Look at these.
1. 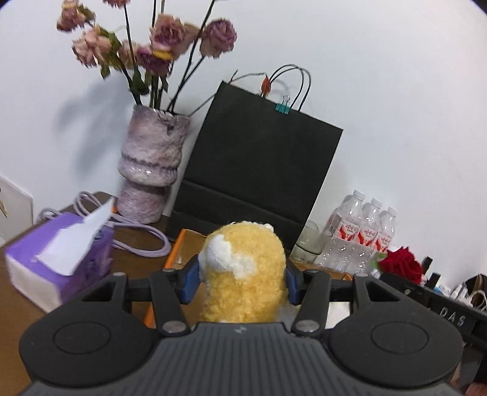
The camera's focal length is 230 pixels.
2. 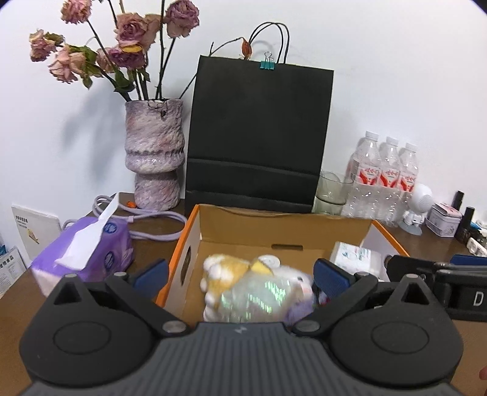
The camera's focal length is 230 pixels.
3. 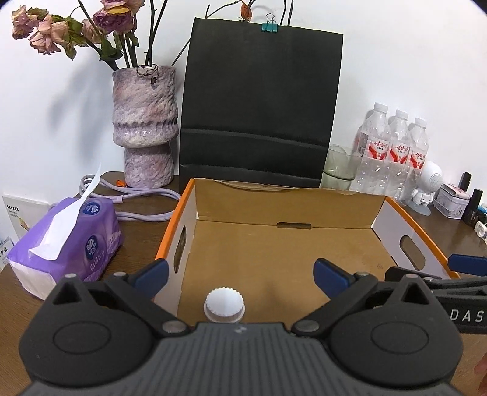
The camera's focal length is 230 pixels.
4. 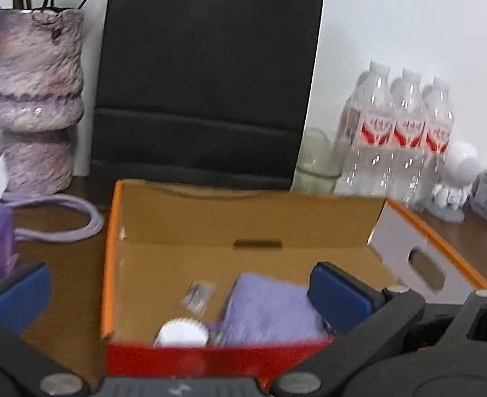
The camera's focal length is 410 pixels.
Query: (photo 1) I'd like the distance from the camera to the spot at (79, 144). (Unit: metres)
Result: 0.504 metres.
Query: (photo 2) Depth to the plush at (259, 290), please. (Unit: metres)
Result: 0.171 metres.
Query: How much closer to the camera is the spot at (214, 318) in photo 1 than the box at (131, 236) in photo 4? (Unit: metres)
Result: 0.326 metres.
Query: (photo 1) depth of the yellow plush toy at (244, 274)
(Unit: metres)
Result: 0.108 metres.
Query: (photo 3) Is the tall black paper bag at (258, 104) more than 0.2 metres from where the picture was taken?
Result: Yes.
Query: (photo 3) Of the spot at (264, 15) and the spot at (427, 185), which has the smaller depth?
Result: The spot at (264, 15).
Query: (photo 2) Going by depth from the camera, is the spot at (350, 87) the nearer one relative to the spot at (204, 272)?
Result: No.
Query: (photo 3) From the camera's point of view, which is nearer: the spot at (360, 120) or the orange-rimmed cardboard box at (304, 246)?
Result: The orange-rimmed cardboard box at (304, 246).
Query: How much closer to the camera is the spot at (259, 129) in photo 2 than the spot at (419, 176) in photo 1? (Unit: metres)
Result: 0.120 metres.
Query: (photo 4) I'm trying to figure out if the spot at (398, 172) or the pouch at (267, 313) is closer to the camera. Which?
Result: The pouch at (267, 313).
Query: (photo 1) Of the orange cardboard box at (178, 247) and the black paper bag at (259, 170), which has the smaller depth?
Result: The orange cardboard box.
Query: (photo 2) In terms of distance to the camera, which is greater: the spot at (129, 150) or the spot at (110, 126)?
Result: The spot at (110, 126).
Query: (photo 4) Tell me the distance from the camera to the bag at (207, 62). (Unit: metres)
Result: 0.446 metres.
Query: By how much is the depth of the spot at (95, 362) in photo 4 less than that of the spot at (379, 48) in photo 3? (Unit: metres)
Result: 0.072 metres.
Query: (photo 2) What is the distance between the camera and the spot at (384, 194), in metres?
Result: 0.473 metres.
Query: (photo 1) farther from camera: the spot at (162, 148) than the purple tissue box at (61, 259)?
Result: Yes.
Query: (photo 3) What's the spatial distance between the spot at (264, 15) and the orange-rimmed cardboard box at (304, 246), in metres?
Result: 0.445 metres.
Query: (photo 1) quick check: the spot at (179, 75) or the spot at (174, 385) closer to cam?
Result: The spot at (174, 385).
